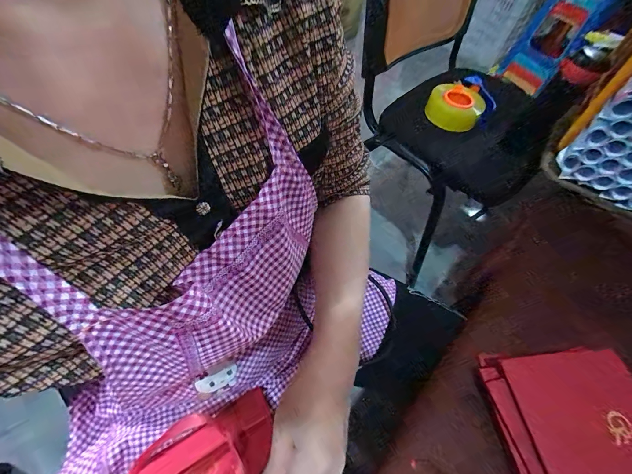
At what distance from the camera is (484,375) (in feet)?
0.990

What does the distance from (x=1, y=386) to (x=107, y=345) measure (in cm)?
5.7

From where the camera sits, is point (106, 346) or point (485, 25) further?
point (485, 25)

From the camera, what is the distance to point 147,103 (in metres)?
0.149

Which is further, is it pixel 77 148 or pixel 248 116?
pixel 248 116

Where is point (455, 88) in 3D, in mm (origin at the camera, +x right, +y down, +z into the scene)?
(344, -367, 696)

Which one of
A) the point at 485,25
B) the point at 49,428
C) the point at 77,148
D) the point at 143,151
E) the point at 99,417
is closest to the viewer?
the point at 77,148

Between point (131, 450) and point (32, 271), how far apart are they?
258 millimetres

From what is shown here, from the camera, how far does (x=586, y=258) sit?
0.563 meters

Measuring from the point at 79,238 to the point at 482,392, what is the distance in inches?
14.86

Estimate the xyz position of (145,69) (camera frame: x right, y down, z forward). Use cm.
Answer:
(-8.5, -8.3, 14.0)

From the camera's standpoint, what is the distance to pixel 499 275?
0.815 m

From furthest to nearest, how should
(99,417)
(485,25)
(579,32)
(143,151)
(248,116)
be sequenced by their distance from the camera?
(485,25) → (579,32) → (99,417) → (248,116) → (143,151)

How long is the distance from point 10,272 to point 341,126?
247 millimetres

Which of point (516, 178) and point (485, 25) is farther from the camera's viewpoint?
point (485, 25)

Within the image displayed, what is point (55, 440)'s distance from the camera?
71.6 centimetres

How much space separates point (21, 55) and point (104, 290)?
5.01 inches

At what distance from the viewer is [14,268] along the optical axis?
5.19 inches

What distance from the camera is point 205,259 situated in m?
0.217

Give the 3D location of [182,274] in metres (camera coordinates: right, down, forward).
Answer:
(-0.100, 0.028, 0.210)

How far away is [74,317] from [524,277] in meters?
0.903

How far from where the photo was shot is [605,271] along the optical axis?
54.2 cm

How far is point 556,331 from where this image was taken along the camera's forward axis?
68.2cm
